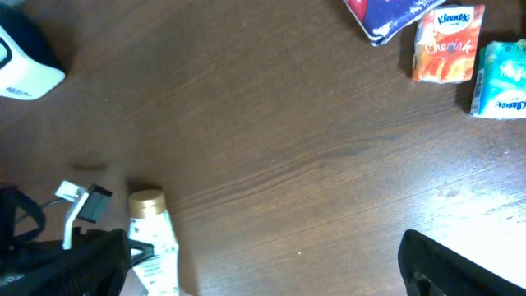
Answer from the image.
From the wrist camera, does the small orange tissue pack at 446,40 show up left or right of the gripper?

right

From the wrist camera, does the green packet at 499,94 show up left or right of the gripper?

right

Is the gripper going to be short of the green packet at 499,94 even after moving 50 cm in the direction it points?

nope

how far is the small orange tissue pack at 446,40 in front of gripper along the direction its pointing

23 cm

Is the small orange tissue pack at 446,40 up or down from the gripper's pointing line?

up

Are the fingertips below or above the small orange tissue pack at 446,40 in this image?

below

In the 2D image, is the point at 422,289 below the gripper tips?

yep

